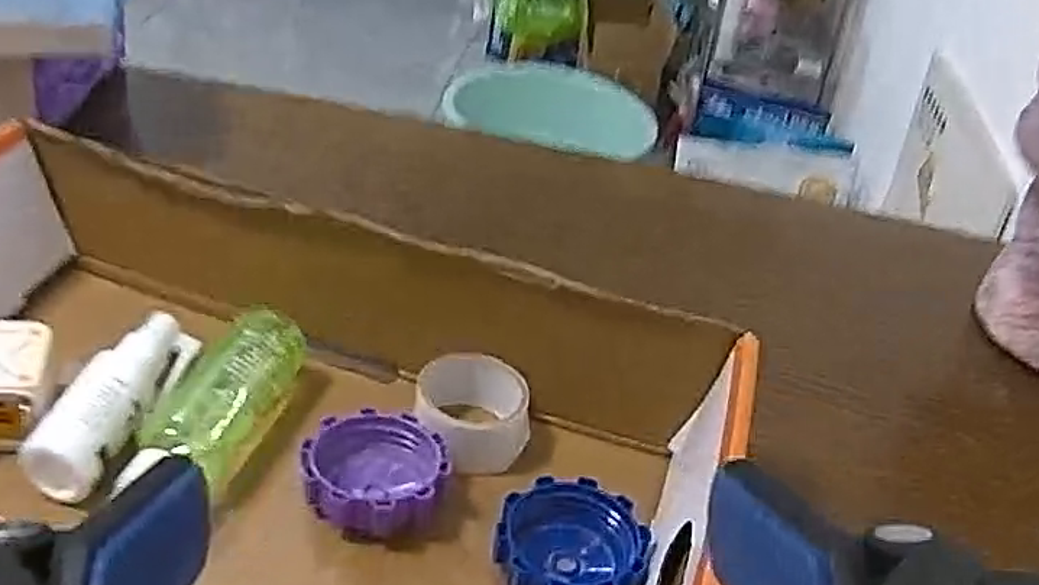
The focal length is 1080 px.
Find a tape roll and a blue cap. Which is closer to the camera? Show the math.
Tape roll: at (471, 397), depth ≈ 42.8 cm
Blue cap: at (575, 548), depth ≈ 35.9 cm
Comparison: 35.9 < 42.8
Closer: blue cap
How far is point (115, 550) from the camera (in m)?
0.104
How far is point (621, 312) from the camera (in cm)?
40.5
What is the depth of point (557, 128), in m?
2.088
